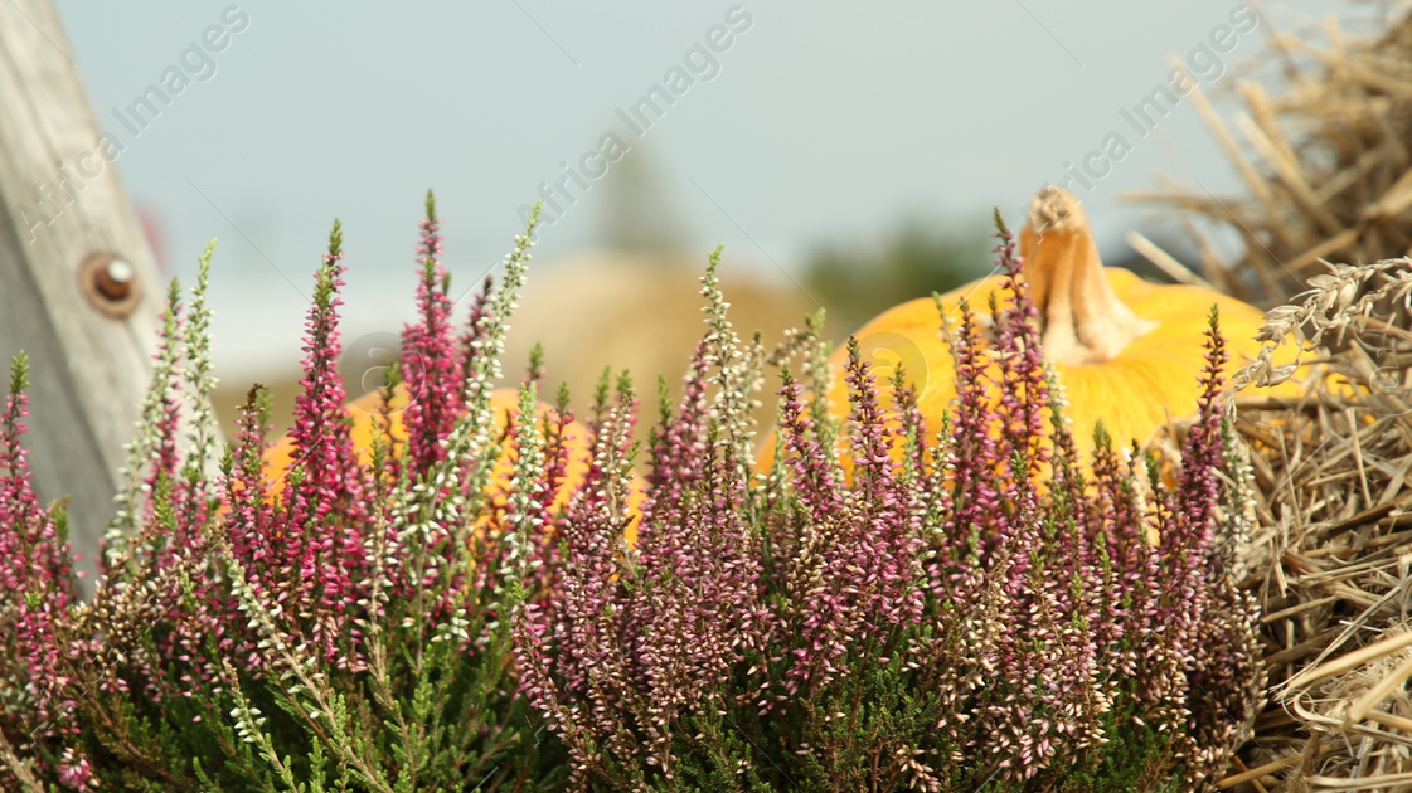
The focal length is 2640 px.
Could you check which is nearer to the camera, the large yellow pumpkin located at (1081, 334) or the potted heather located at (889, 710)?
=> potted heather
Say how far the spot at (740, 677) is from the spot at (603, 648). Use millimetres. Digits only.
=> 46
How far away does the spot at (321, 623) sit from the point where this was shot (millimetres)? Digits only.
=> 882
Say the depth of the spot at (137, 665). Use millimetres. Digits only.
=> 915
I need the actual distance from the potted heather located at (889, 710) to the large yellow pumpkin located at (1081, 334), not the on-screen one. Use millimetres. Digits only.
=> 309
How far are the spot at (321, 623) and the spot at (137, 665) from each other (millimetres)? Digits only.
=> 76
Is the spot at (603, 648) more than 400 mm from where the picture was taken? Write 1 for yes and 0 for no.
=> 1
